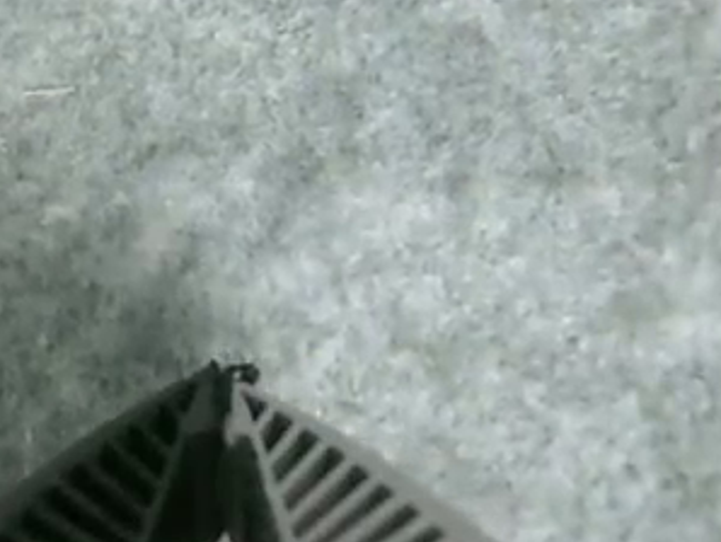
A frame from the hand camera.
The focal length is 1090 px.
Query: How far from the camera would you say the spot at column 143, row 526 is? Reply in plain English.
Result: The camera sees the spot at column 143, row 526 at a depth of 102 millimetres.
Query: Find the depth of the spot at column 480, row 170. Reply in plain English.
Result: The photo places the spot at column 480, row 170 at a depth of 137 millimetres.
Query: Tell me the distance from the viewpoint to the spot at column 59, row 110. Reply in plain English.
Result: From the viewpoint of this photo, the spot at column 59, row 110 is 136 millimetres away.
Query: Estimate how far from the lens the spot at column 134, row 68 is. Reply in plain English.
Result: The spot at column 134, row 68 is at a depth of 136 millimetres.
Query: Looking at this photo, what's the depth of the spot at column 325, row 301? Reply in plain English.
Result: The distance between the lens and the spot at column 325, row 301 is 136 millimetres.
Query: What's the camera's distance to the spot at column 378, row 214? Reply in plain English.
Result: In camera coordinates, the spot at column 378, row 214 has a depth of 136 millimetres.
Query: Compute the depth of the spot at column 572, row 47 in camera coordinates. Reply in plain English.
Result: The spot at column 572, row 47 sits 137 millimetres from the camera.
